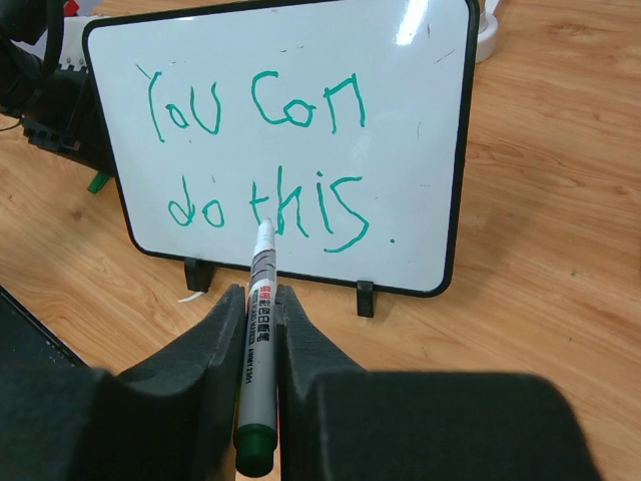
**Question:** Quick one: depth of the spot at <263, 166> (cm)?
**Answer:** From the lens, the spot at <263, 166> is about 32.8 cm away.

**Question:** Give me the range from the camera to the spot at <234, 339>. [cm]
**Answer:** In this image, the depth of the spot at <234, 339> is roughly 10.2 cm.

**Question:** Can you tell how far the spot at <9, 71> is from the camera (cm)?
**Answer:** The spot at <9, 71> lies at roughly 35.4 cm from the camera.

